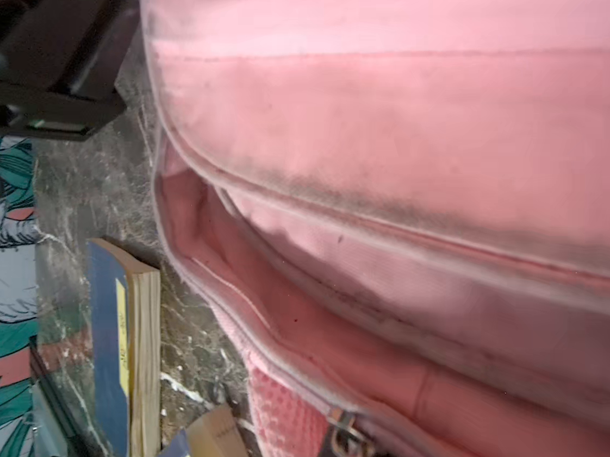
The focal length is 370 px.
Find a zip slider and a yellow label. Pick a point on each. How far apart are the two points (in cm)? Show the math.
Zip slider: pixel (353, 446), depth: about 7.9 cm
Yellow label: pixel (121, 290), depth: about 29.5 cm
Offset in the image plane: about 18.8 cm
Depth offset = 29.5 - 7.9 = 21.6 cm
Total distance = sqrt(offset in the image plane^2 + depth offset^2) = sqrt(18.8^2 + 21.6^2) = 28.6 cm
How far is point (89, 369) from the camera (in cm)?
42.0
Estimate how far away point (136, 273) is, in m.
0.279
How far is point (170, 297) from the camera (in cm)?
28.3
